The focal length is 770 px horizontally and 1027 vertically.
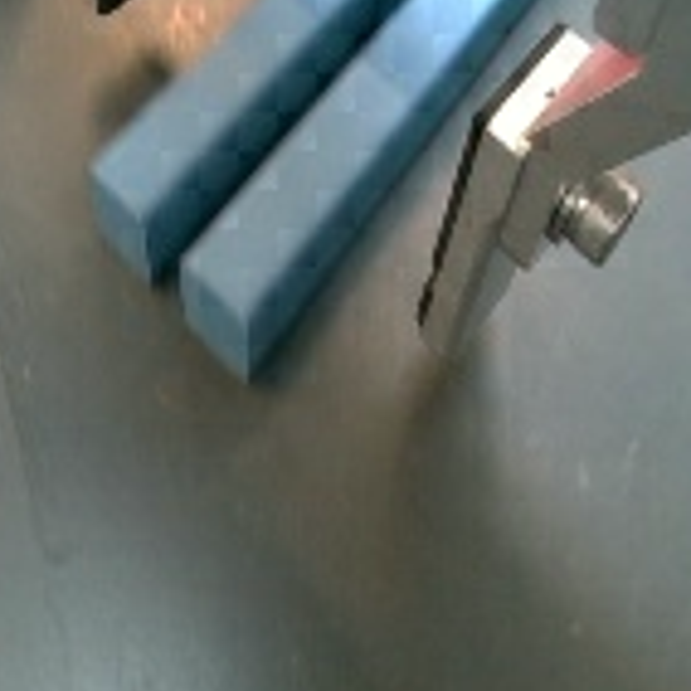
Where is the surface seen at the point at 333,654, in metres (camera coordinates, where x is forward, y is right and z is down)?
(0.121, -0.002, 0.035)

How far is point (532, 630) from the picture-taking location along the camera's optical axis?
0.126 metres

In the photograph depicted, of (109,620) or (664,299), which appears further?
(664,299)

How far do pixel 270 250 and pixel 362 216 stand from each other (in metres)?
0.025

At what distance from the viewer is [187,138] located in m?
0.139

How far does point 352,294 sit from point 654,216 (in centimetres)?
6.4

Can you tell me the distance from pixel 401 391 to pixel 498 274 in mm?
25

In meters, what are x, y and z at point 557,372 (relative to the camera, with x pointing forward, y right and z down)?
(0.146, 0.038, 0.003)

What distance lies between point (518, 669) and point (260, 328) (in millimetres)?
56

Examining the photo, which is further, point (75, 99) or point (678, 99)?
point (75, 99)

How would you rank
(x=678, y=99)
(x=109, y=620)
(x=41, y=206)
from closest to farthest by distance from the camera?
(x=678, y=99) < (x=109, y=620) < (x=41, y=206)

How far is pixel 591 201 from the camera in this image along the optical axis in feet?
0.360

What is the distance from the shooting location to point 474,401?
142 millimetres

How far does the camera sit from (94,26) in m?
0.172

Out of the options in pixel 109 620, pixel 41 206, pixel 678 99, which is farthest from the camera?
pixel 41 206

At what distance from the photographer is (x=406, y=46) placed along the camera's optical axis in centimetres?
15.6

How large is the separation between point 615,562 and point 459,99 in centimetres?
8.0

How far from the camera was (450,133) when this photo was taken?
16.8 centimetres

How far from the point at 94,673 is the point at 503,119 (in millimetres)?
86

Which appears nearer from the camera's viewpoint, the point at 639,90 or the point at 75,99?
the point at 639,90

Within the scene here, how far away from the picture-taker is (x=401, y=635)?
0.404 ft

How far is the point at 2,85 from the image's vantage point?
6.35 inches

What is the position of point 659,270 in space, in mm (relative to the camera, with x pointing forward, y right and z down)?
(159, 60, -11)
